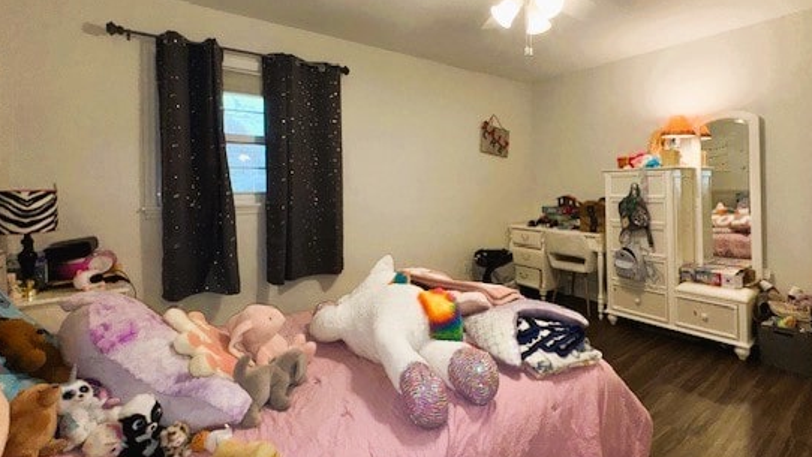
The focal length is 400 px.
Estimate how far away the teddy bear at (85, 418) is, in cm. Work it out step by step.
Edge pixels: (79, 378), (79, 447)
True span ~ 17.7 cm
Span in the image = 447 - 378 = 69 px
Depth = focal length * true span / span in the image = 400 * 17.7 / 69 = 102.6 cm
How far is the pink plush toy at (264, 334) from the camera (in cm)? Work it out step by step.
Edge pixels: (227, 345), (316, 344)
True span ~ 34.9 cm
Span in the image = sqrt((316 - 227)**2 + (345 - 344)**2) = 89 px
Depth = focal length * true span / span in the image = 400 * 34.9 / 89 = 156.9 cm
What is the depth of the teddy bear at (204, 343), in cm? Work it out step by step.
Edge pixels: (176, 307), (223, 375)
True span ~ 28.2 cm
Span in the image = sqrt((223 - 176)**2 + (375 - 307)**2) = 83 px
Depth = focal length * true span / span in the image = 400 * 28.2 / 83 = 135.9 cm
